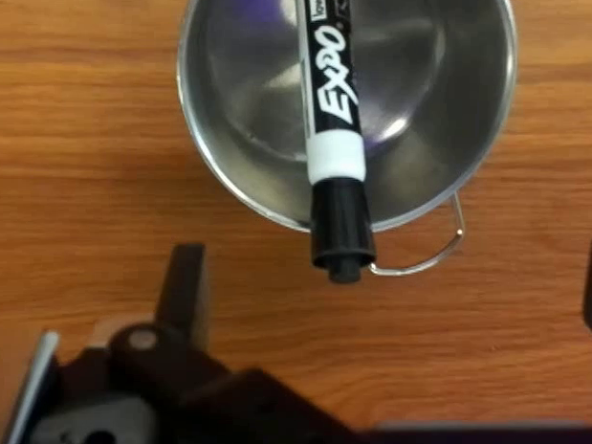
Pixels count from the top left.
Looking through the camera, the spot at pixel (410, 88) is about 26 centimetres away.
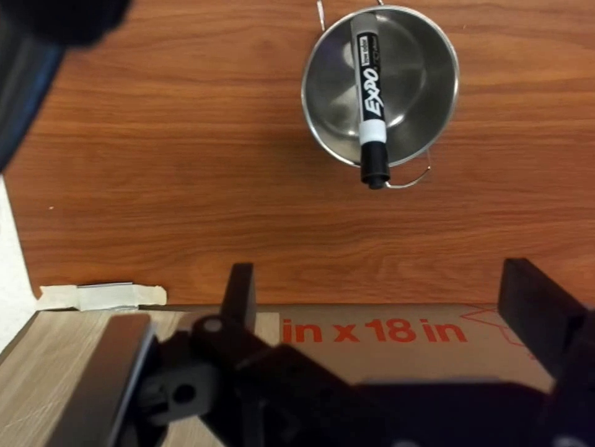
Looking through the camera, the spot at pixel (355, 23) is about 29 centimetres away.
